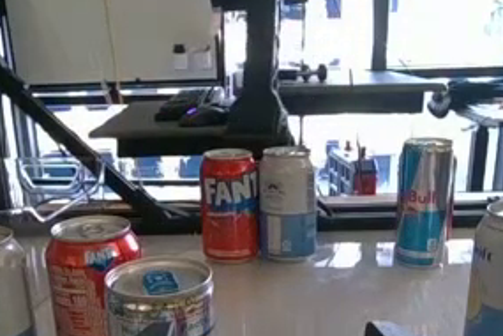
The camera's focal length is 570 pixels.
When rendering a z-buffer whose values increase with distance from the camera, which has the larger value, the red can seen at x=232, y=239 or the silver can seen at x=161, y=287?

the red can

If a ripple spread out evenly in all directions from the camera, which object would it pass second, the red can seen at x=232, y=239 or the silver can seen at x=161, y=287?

the red can

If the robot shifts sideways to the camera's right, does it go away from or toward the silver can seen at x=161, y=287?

away from

